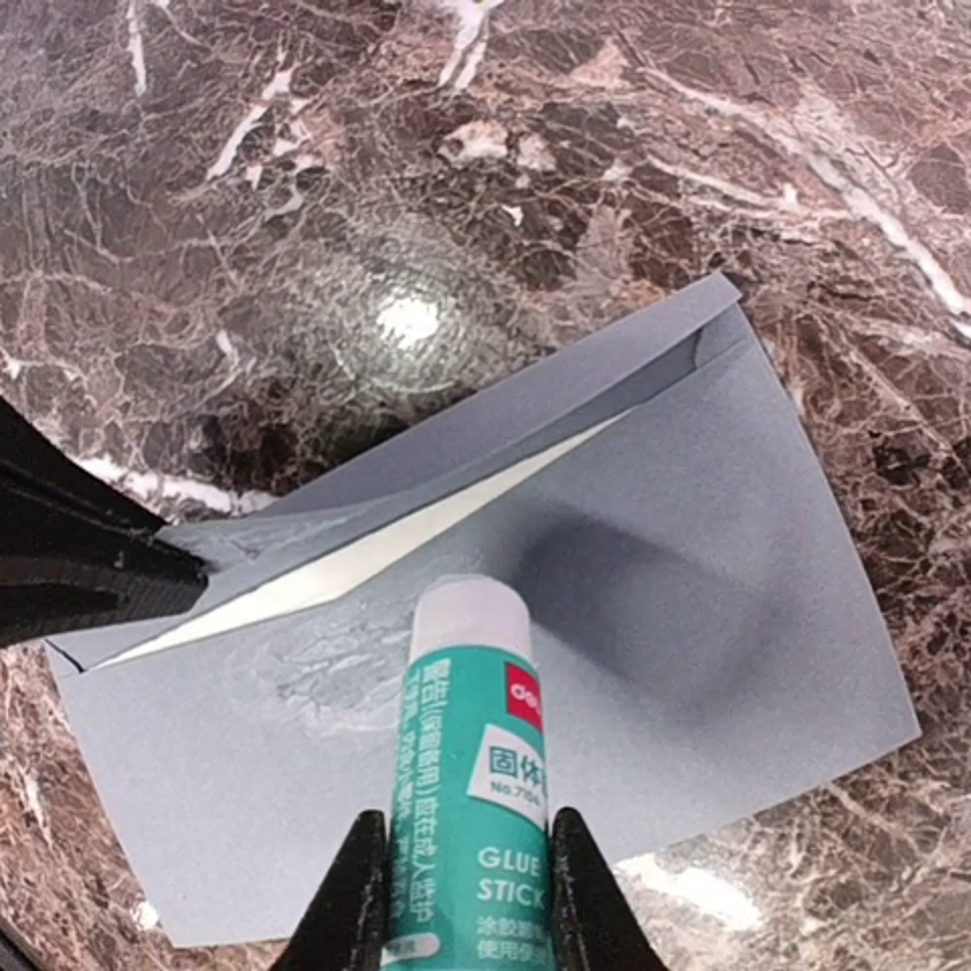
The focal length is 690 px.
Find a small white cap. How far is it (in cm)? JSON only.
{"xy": [464, 611], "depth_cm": 11.4}
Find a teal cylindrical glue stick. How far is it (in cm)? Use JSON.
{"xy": [468, 870], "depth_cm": 7.6}
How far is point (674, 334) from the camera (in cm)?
14.0
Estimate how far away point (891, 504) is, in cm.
12.7
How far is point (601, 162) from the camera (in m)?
0.145
